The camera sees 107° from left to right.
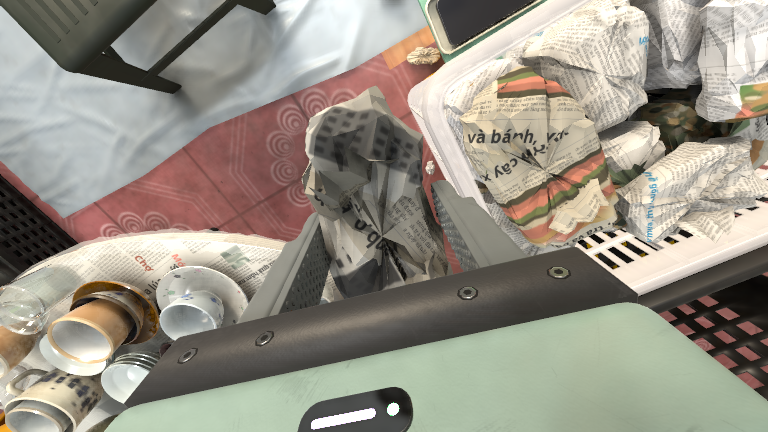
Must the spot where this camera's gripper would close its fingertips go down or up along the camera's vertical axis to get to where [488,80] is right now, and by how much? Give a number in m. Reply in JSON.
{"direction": "up", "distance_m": 0.129}

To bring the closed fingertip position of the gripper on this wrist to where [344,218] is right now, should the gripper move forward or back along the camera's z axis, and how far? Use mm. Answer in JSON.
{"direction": "back", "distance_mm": 38}

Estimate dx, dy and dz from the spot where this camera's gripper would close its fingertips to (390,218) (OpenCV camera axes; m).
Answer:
(0.005, 0.003, -0.035)

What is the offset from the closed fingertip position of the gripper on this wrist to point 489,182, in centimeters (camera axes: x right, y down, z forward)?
(10.9, -3.2, 10.7)

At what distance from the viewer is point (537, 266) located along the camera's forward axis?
0.07 metres

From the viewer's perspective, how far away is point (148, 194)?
743 millimetres

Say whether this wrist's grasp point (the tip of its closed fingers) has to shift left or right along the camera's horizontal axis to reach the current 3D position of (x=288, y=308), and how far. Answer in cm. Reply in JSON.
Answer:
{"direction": "left", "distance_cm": 3.3}

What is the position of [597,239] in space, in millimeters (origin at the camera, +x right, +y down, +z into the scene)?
(331, 36, 447)

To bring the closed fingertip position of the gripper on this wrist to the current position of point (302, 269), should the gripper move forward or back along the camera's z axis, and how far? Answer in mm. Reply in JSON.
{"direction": "back", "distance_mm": 59}

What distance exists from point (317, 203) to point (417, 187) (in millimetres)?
52

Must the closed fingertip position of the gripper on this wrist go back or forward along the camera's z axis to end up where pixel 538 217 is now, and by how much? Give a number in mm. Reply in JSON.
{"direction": "forward", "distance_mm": 103}

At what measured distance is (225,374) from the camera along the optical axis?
64 mm

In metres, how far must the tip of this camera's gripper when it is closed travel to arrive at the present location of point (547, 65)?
0.24

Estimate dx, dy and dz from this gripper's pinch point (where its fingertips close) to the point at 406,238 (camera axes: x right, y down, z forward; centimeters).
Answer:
(1.4, 1.4, -2.6)

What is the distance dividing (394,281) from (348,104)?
9.9cm

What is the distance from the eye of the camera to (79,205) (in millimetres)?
748

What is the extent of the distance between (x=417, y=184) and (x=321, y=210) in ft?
0.17

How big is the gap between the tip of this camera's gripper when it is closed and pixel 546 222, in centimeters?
19.3

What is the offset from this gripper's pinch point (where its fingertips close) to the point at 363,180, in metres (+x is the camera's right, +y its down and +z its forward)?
(-0.008, -0.015, -0.052)

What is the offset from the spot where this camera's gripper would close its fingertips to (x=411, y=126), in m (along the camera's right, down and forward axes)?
(0.067, -0.212, 0.502)
